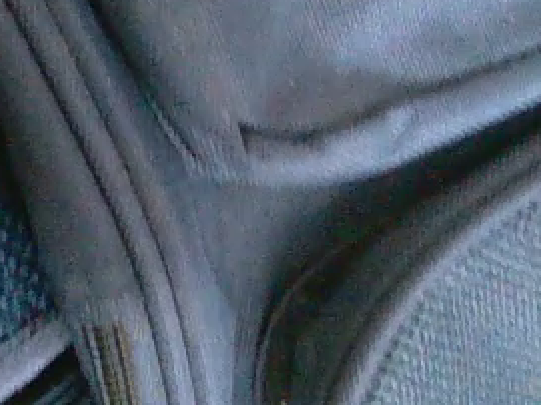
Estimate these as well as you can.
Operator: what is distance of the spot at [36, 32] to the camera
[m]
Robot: Approx. 0.093 m
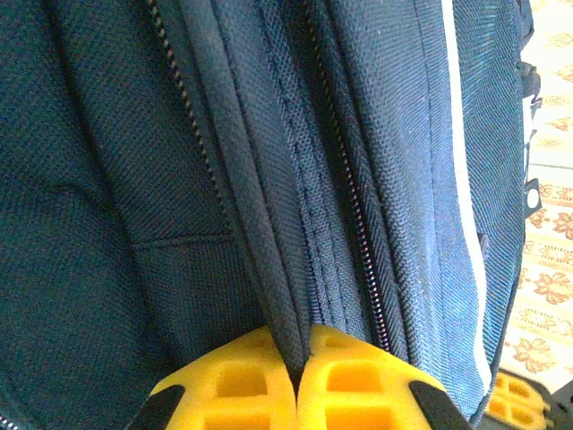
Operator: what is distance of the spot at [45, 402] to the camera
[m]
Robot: Approx. 0.085 m
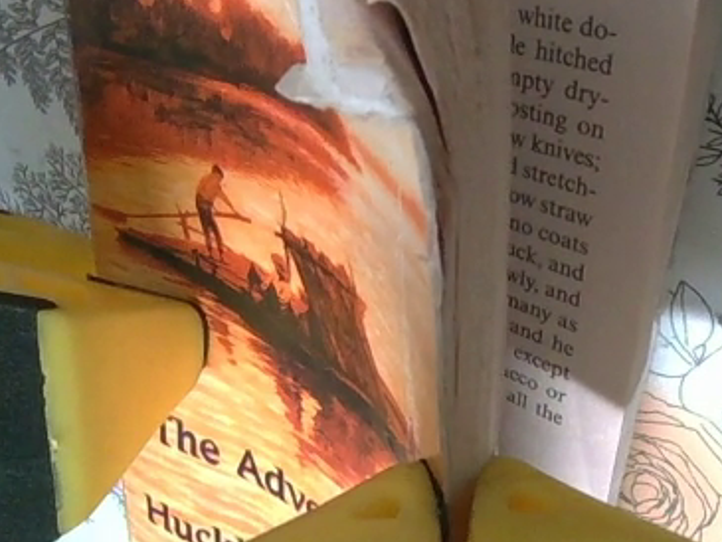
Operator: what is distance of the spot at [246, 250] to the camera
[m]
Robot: Approx. 0.128 m
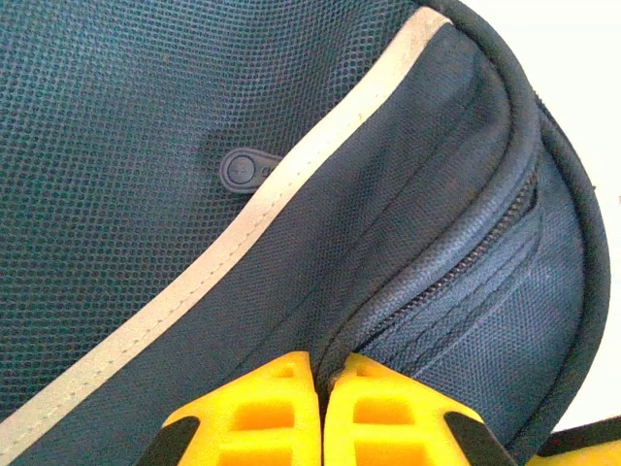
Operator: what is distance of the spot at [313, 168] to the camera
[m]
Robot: Approx. 0.116 m
